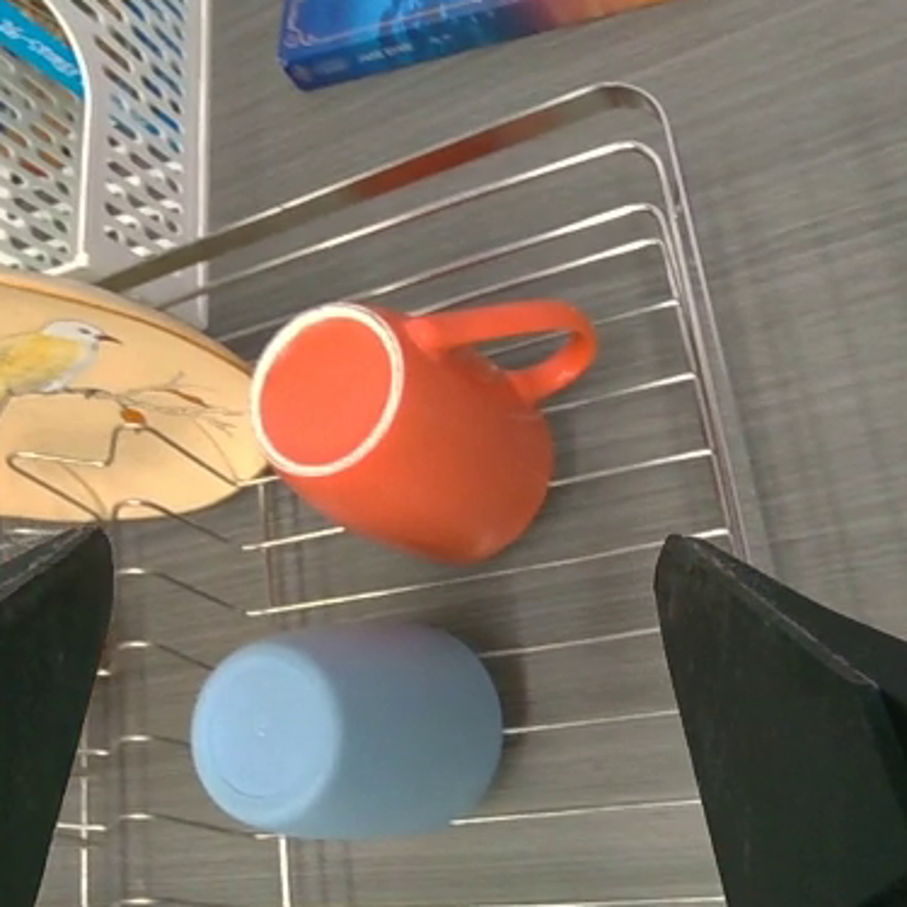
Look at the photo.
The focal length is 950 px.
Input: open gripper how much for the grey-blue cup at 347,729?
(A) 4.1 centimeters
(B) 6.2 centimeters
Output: B
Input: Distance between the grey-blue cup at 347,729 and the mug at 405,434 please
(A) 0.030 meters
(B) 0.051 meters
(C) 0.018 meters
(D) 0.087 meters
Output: D
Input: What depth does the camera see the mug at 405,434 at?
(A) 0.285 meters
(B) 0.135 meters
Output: A
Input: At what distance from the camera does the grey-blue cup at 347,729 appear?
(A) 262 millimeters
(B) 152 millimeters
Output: A
